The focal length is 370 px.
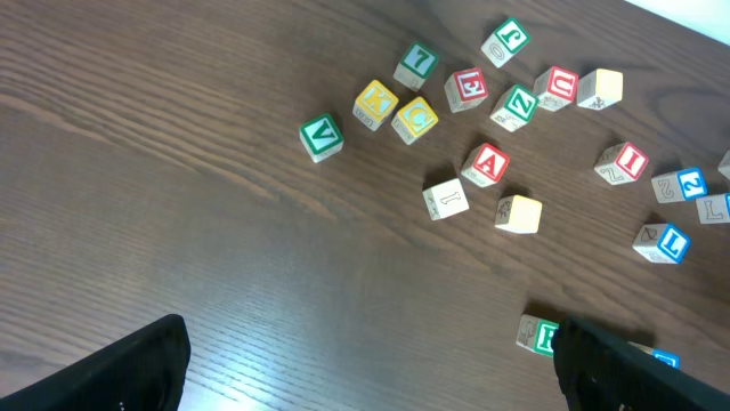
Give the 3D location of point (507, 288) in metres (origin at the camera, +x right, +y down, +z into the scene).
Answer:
(0.140, 0.082, 0.371)

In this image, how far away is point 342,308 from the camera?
34.7 centimetres

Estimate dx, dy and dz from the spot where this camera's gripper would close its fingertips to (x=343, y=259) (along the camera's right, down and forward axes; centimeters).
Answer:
(-2.1, 1.7, 25.7)

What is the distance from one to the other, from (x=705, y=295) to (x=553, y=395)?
0.686 ft

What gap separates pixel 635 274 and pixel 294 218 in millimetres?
364

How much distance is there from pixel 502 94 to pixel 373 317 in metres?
0.267

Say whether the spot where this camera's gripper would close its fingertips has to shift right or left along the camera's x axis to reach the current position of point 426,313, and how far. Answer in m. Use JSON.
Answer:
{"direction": "right", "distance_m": 0.057}

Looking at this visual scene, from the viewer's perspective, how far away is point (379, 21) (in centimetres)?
38.3

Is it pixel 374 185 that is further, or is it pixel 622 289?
pixel 622 289

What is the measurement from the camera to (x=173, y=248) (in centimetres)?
33.2

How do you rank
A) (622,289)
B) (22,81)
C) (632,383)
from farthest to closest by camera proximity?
1. (622,289)
2. (22,81)
3. (632,383)

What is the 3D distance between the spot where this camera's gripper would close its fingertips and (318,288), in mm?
258

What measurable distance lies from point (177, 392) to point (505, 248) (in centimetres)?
34.1

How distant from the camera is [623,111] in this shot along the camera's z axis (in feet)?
1.354

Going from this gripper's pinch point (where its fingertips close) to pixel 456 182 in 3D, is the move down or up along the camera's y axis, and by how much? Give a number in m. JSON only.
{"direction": "up", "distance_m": 0.056}

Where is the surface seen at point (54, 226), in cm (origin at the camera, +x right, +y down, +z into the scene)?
(-27.3, 1.8, 32.0)

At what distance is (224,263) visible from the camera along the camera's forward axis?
1.104 feet

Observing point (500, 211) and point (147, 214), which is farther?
point (500, 211)

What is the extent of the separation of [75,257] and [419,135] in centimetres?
32.3

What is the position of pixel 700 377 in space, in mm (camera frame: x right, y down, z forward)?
(355, 182, 391)

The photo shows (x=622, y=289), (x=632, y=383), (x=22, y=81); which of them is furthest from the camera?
(x=622, y=289)

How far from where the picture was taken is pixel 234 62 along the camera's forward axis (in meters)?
0.358

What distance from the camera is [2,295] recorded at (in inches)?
12.15

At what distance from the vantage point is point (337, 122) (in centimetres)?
36.5

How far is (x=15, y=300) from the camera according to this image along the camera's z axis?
310 millimetres

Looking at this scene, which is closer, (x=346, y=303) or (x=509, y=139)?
(x=346, y=303)

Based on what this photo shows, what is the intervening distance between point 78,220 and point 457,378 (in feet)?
1.233
